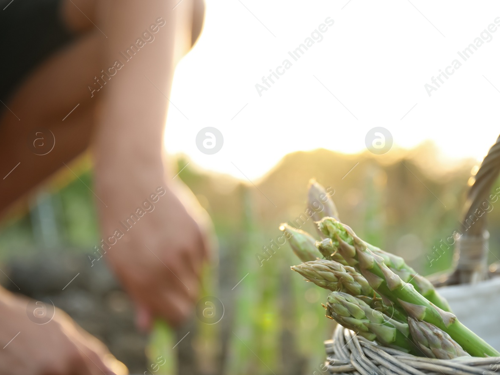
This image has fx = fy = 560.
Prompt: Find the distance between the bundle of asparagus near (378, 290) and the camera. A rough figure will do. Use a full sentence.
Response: The bundle of asparagus near (378, 290) appears at a camera distance of 33 cm.

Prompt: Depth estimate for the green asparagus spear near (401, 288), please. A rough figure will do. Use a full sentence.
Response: From the look of it, the green asparagus spear near (401, 288) is 32 cm from the camera.

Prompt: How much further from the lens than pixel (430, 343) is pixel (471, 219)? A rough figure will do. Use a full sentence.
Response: The depth of pixel (471, 219) exceeds that of pixel (430, 343) by 13 cm.

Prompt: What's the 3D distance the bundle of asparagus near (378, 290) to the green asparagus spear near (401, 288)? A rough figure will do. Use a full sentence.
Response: Measured in 3D, the distance from the bundle of asparagus near (378, 290) to the green asparagus spear near (401, 288) is 2 cm.

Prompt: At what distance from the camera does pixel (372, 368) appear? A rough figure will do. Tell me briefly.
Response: The camera depth at pixel (372, 368) is 31 cm.

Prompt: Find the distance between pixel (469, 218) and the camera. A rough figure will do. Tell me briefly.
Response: The image puts pixel (469, 218) at a depth of 44 cm.

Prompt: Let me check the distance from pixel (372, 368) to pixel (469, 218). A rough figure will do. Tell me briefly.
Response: The distance from pixel (372, 368) to pixel (469, 218) is 18 cm.

